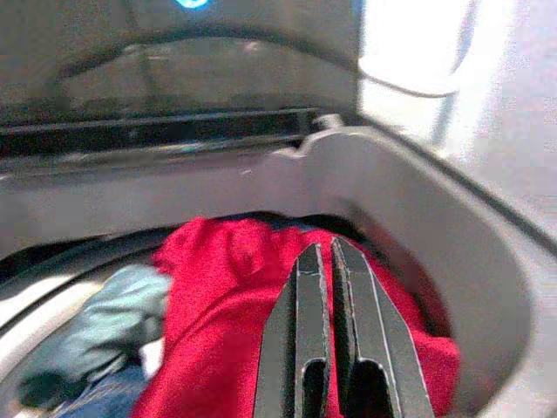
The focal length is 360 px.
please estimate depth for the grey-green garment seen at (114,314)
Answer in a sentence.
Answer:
Looking through the camera, the grey-green garment seen at (114,314) is about 8.8 inches away.
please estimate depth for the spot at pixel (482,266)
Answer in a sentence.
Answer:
Looking through the camera, the spot at pixel (482,266) is about 8.4 inches away.
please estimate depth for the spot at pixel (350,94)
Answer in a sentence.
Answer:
Looking through the camera, the spot at pixel (350,94) is about 14.0 inches away.
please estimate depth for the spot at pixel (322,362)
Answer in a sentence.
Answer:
Looking through the camera, the spot at pixel (322,362) is about 2.7 inches away.
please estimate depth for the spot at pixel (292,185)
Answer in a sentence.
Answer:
Looking through the camera, the spot at pixel (292,185) is about 13.7 inches away.
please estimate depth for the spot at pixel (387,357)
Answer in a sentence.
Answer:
Looking through the camera, the spot at pixel (387,357) is about 2.6 inches away.
